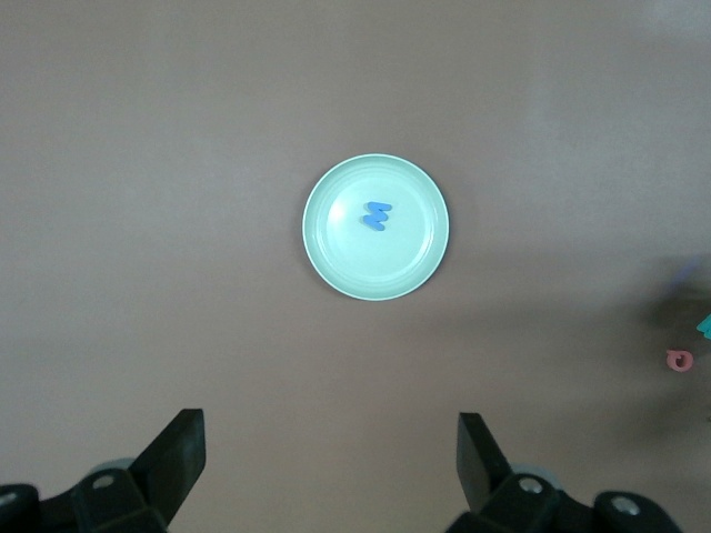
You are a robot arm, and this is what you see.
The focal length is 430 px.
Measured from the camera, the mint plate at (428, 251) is 60 cm away.
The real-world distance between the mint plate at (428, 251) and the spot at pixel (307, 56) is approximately 32 cm.
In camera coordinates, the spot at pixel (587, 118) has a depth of 59 cm.
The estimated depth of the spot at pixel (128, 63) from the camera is 59 cm.
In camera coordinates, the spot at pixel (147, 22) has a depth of 58 cm.
